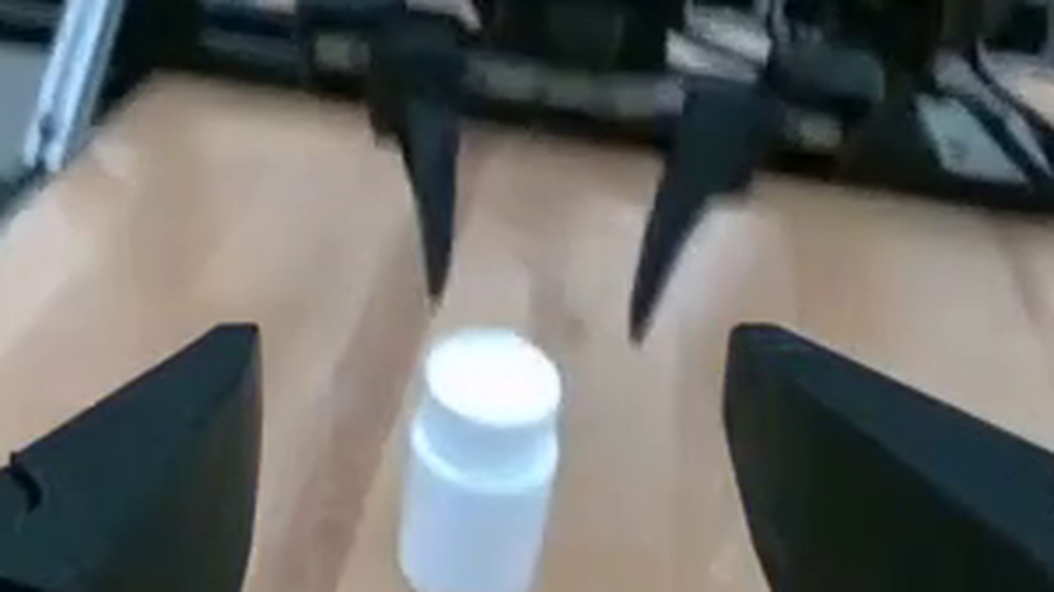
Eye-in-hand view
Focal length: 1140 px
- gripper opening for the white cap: 34 mm
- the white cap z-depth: 286 mm
